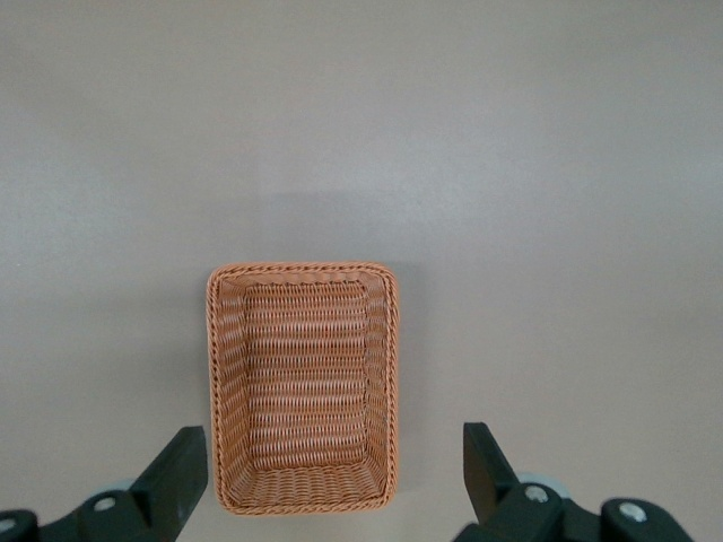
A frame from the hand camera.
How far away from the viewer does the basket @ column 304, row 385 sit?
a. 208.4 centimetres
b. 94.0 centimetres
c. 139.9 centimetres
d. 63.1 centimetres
d
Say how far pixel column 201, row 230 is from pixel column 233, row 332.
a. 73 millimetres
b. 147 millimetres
b
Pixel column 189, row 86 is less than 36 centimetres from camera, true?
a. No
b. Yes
a
